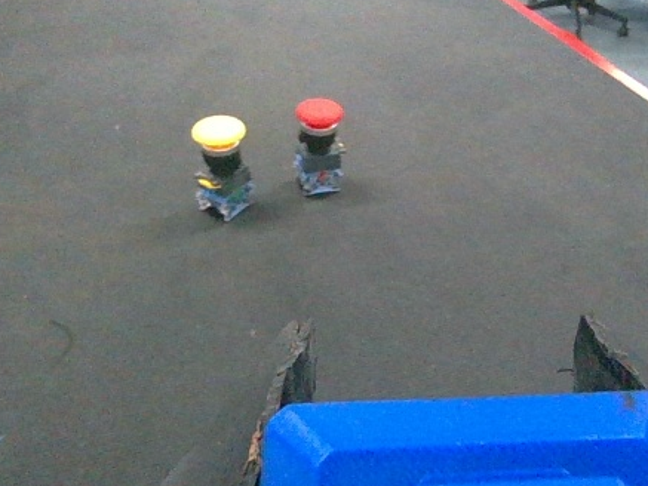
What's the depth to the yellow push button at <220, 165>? It's 47.1 centimetres away.
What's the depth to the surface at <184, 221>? It's 50.0 centimetres away.
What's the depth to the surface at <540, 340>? It's 40.2 centimetres away.
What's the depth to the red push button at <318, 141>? It's 49.6 centimetres away.
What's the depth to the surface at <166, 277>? It's 45.0 centimetres away.
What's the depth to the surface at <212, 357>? It's 39.4 centimetres away.
